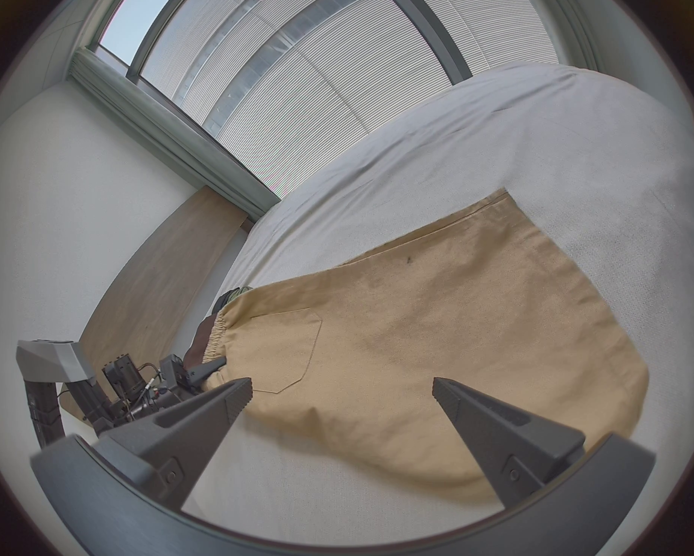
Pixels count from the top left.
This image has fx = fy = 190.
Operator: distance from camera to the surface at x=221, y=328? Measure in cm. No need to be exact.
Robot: Roughly 32 centimeters
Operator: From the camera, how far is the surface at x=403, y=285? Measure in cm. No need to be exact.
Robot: Roughly 20 centimeters
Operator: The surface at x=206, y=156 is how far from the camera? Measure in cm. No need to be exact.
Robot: Roughly 93 centimeters
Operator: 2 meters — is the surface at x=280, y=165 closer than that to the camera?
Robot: Yes
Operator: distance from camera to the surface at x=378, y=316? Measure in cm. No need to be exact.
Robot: Roughly 20 centimeters
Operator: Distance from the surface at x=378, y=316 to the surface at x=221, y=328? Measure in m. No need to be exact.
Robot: Roughly 0.30 meters
